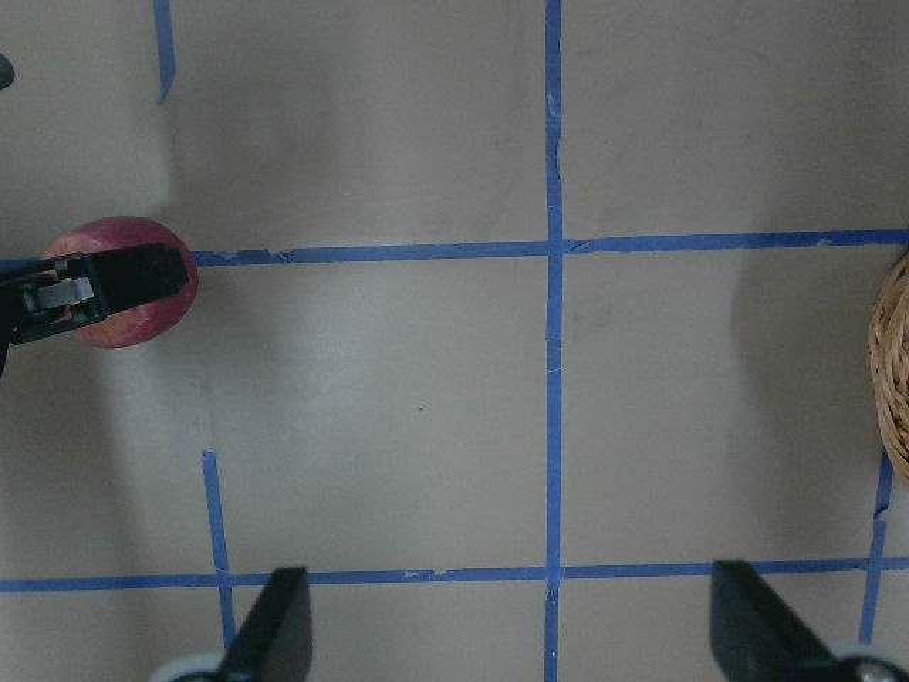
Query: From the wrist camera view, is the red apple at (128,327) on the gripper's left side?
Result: Yes
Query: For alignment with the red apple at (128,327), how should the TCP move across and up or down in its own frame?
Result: 19.5 centimeters left, 4.7 centimeters up.
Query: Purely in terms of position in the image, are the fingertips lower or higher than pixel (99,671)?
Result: Higher.
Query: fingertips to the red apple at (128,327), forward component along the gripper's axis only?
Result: Approximately 20.9 centimeters.
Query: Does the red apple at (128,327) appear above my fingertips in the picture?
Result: Yes.
